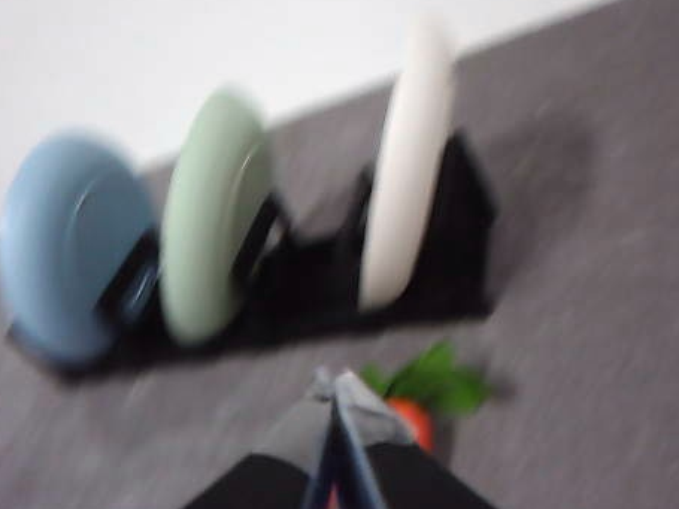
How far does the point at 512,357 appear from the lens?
0.405 meters

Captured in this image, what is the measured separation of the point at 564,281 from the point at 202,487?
270 millimetres

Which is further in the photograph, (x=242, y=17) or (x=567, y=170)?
(x=242, y=17)

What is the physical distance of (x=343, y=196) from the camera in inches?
25.66

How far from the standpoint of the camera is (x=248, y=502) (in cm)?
8.3

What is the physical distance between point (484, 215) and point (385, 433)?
0.410 m

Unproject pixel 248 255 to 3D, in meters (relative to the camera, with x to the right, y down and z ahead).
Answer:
(-0.067, 0.001, 0.495)

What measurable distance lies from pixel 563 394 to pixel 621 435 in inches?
1.56

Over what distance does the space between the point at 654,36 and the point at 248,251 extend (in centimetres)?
41.3

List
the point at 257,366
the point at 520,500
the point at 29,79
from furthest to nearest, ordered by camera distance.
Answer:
the point at 29,79 → the point at 257,366 → the point at 520,500

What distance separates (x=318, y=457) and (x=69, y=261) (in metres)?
0.448

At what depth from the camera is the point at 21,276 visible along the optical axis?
0.470 metres

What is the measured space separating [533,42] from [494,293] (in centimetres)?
37.0

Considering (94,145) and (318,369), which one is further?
(94,145)

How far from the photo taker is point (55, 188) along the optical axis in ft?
1.590

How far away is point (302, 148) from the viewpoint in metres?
0.788

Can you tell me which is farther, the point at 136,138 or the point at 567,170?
the point at 136,138

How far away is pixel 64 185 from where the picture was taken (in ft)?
1.614

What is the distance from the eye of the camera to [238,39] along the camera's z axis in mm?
841

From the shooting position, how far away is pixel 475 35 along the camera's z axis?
30.41 inches

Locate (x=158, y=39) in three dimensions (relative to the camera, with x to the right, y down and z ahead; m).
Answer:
(-0.230, -0.275, 0.864)

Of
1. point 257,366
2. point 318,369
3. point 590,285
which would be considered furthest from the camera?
point 257,366

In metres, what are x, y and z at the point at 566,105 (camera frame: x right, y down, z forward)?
(0.196, -0.129, 0.588)
